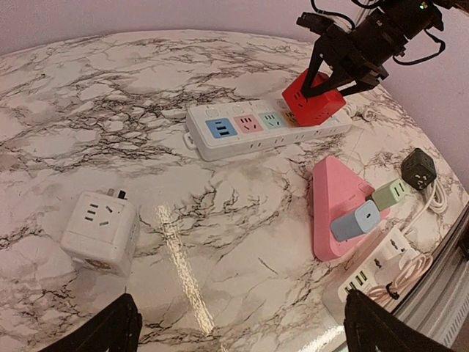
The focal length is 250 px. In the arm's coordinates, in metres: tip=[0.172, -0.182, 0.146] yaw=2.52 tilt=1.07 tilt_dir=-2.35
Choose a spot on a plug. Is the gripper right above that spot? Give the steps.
Plug: at (357, 223)
Going straight down, the gripper lands at: (200, 323)
Gap right in the picture ≈ 0.143 m
Gap up in the picture ≈ 0.087 m
Picture right, in the arm's axes = (cos(yaw), sin(yaw)) = (cos(2.52), sin(2.52)) = (-0.813, 0.582)
Picture up, in the arm's axes = (-sin(yaw), cos(yaw)) = (-0.582, -0.813)
Move = gap right × picture right + gap up × picture up = 0.143 × (-0.813, 0.582) + 0.087 × (-0.582, -0.813) = (-0.167, 0.012) m
Target = tip + move = (0.172, -0.182) + (-0.167, 0.012) = (0.005, -0.170) m
Length of the move = √((-0.167)² + 0.012²) = 0.167 m
Lined up (within 0.02 m)? 0.167 ≥ 0.02, so no
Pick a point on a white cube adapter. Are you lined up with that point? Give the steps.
White cube adapter: at (100, 236)
Going straight down, the gripper lands at: (200, 323)
Gap right in the picture ≈ -0.091 m
Gap up in the picture ≈ 0.055 m
Picture right, in the arm's axes = (cos(yaw), sin(yaw)) = (cos(2.52), sin(2.52)) = (-0.813, 0.582)
Picture up, in the arm's axes = (-sin(yaw), cos(yaw)) = (-0.582, -0.813)
Move = gap right × picture right + gap up × picture up = -0.091 × (-0.813, 0.582) + 0.055 × (-0.582, -0.813) = (0.042, -0.098) m
Target = tip + move = (0.172, -0.182) + (0.042, -0.098) = (0.214, -0.280) m
Length of the move = √(0.042² + (-0.098)²) = 0.107 m
Lined up (within 0.02 m)? 0.107 ≥ 0.02, so no
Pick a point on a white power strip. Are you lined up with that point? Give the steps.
White power strip: at (233, 128)
Going straight down, the gripper lands at: (200, 323)
Gap right in the picture ≈ 0.024 m
Gap up in the picture ≈ 0.234 m
Picture right, in the arm's axes = (cos(yaw), sin(yaw)) = (cos(2.52), sin(2.52)) = (-0.813, 0.582)
Picture up, in the arm's axes = (-sin(yaw), cos(yaw)) = (-0.582, -0.813)
Move = gap right × picture right + gap up × picture up = 0.024 × (-0.813, 0.582) + 0.234 × (-0.582, -0.813) = (-0.156, -0.176) m
Target = tip + move = (0.172, -0.182) + (-0.156, -0.176) = (0.016, -0.358) m
Length of the move = √((-0.156)² + (-0.176)²) = 0.235 m
Lined up (within 0.02 m)? 0.235 ≥ 0.02, so no
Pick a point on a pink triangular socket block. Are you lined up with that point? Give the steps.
Pink triangular socket block: at (341, 191)
Going straight down, the gripper lands at: (200, 323)
Gap right in the picture ≈ 0.161 m
Gap up in the picture ≈ 0.150 m
Picture right, in the arm's axes = (cos(yaw), sin(yaw)) = (cos(2.52), sin(2.52)) = (-0.813, 0.582)
Picture up, in the arm's axes = (-sin(yaw), cos(yaw)) = (-0.582, -0.813)
Move = gap right × picture right + gap up × picture up = 0.161 × (-0.813, 0.582) + 0.150 × (-0.582, -0.813) = (-0.218, -0.028) m
Target = tip + move = (0.172, -0.182) + (-0.218, -0.028) = (-0.046, -0.210) m
Length of the move = √((-0.218)² + (-0.028)²) = 0.220 m
Lined up (within 0.02 m)? 0.220 ≥ 0.02, so no
